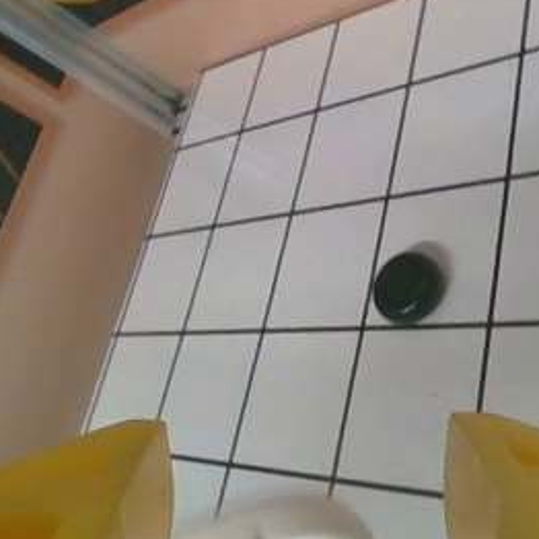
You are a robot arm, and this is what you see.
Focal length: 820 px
Question: If I'm looking through this camera, how far away is the round black puck in cm? Round it. Format: JSON
Answer: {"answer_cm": 53}

Question: How wide must the gripper open to fit around the round black puck in cm? Round it. Format: JSON
Answer: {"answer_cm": 5}

